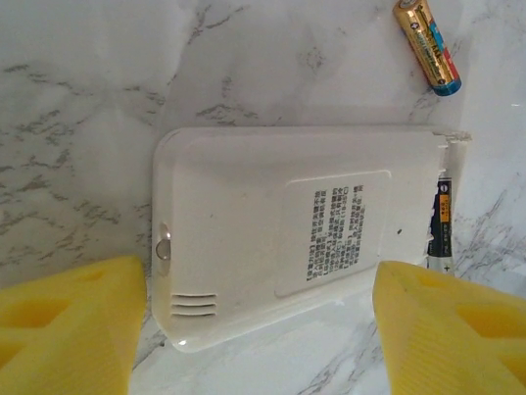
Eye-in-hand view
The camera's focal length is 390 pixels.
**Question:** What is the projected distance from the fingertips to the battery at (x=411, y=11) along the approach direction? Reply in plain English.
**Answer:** The battery at (x=411, y=11): 0.06 m.

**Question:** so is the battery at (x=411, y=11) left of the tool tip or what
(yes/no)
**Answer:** No

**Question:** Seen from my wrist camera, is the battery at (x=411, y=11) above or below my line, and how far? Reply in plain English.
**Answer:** Looks like 0.05 m up.

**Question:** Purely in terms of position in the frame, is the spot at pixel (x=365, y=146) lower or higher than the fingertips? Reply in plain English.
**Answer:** In the frame, the spot at pixel (x=365, y=146) appears higher than the fingertips.

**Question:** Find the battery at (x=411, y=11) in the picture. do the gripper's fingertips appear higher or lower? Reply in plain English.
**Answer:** In the picture, the gripper's fingertips appear lower than the battery at (x=411, y=11).

